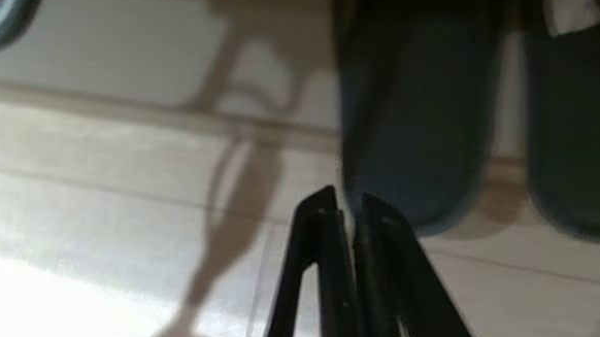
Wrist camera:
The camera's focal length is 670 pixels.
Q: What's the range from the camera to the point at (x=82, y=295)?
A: Roughly 49.0cm.
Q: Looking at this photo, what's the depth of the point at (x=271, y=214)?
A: Roughly 47.1cm.
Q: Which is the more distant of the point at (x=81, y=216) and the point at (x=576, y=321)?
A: The point at (x=81, y=216).
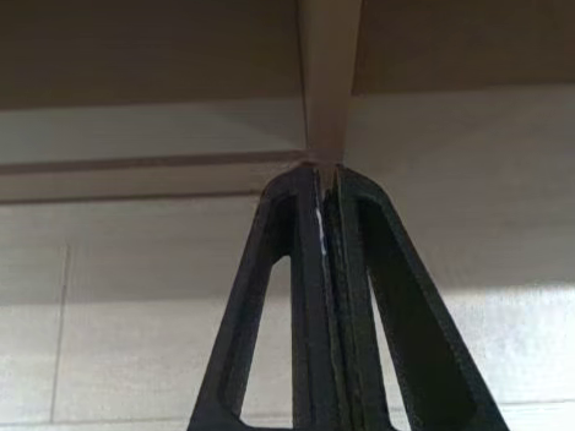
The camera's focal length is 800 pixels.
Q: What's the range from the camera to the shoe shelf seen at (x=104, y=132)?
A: Roughly 83.5cm.
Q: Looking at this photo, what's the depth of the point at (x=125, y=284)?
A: Roughly 82.4cm.
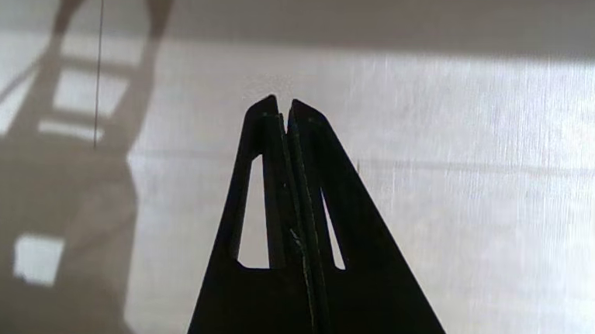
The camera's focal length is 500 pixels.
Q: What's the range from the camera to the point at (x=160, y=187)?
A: Roughly 52.8cm.
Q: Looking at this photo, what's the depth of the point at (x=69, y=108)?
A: Roughly 51.3cm.
